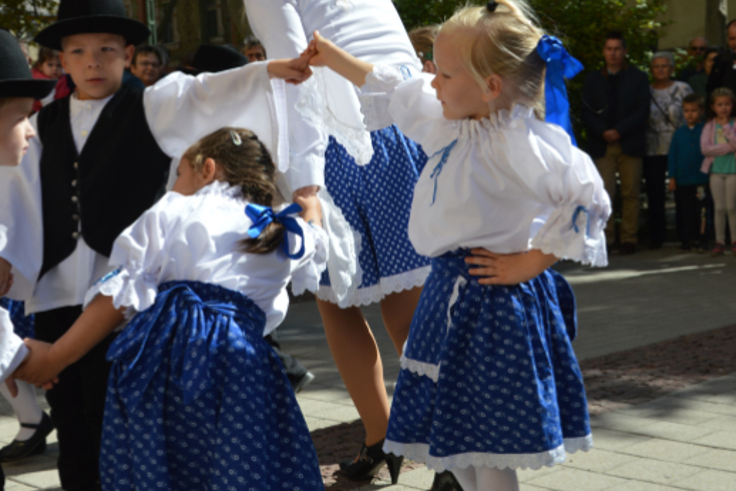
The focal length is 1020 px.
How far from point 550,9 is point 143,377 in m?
9.30

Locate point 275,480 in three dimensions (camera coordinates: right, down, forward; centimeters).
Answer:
(-26, 66, 289)

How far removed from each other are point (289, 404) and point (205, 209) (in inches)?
24.1

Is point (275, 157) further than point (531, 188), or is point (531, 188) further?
point (275, 157)

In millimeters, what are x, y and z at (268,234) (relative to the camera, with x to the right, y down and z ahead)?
(-293, -34, 3008)

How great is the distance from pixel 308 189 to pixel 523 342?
3.63 feet

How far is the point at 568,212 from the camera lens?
274cm

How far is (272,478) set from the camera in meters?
2.88

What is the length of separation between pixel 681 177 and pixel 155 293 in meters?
9.25

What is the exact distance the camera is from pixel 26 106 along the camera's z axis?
282cm

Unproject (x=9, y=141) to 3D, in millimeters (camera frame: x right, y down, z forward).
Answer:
(-973, -282, 2768)

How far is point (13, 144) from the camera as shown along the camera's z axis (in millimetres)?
2780

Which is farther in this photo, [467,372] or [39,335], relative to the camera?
[39,335]

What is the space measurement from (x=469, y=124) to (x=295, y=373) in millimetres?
2713

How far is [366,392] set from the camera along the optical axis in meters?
4.14

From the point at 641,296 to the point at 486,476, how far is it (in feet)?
20.4

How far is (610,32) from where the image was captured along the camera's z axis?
1125 cm

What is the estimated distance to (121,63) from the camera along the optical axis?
3.76 meters

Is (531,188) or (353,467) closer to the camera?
(531,188)

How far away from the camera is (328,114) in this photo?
12.7 feet

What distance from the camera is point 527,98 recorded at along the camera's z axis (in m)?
2.89
